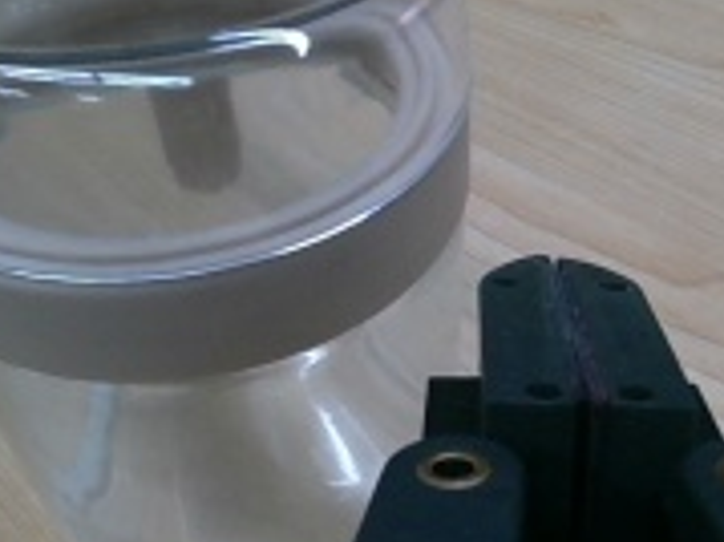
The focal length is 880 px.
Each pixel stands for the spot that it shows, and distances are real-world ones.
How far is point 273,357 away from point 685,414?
0.050m

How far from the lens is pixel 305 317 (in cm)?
10.5

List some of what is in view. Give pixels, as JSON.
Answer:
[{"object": "jar", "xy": [159, 224]}]

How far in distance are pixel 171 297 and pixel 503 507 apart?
0.046m

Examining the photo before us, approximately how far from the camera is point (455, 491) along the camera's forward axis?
0.070 meters

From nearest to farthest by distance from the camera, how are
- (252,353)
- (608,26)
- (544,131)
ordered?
1. (252,353)
2. (544,131)
3. (608,26)

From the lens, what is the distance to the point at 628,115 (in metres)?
0.272

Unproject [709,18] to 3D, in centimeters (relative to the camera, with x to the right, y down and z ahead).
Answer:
(12.9, -9.4, 31.4)

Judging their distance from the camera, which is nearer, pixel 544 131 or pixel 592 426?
pixel 592 426

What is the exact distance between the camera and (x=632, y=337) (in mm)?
90

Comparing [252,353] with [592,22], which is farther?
[592,22]

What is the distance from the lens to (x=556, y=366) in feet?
0.281

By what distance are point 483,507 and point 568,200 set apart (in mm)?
187

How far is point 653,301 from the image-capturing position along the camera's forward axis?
214 mm

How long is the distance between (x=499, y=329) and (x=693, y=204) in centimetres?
16.9

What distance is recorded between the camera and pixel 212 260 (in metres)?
0.098

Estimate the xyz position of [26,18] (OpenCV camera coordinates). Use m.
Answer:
(-0.049, -0.037, 0.139)

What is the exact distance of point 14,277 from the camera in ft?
0.324
